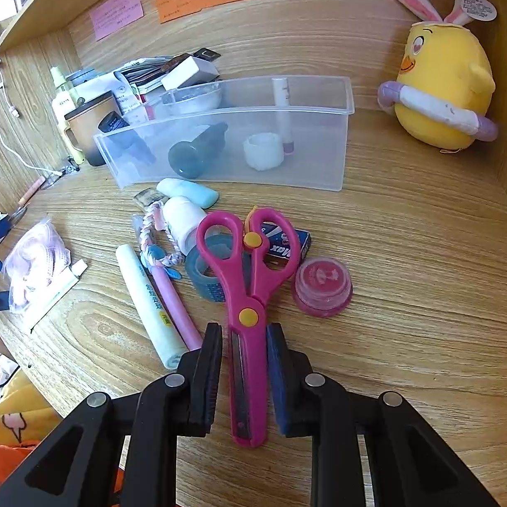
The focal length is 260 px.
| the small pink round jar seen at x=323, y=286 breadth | 0.03 meters |
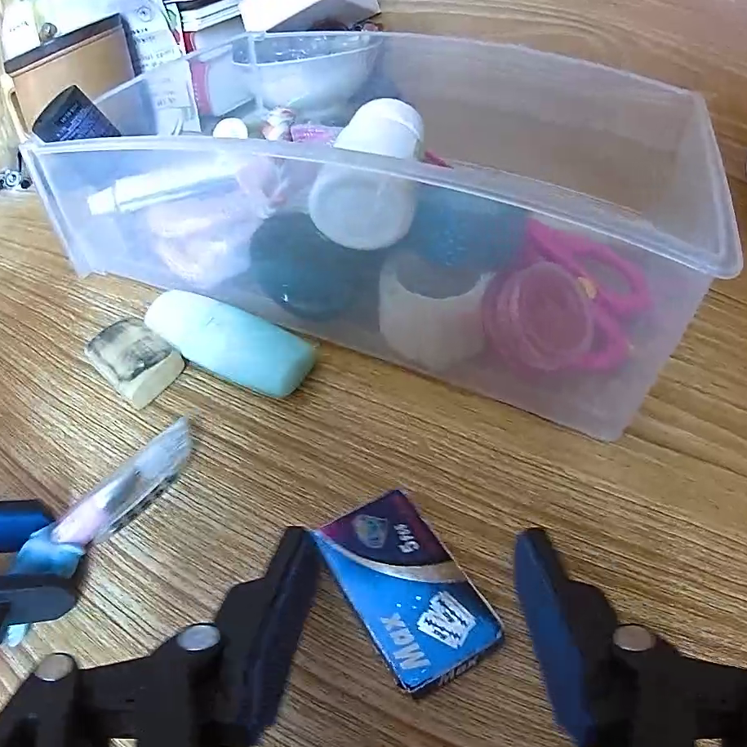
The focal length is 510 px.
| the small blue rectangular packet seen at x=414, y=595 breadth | 0.03 meters |
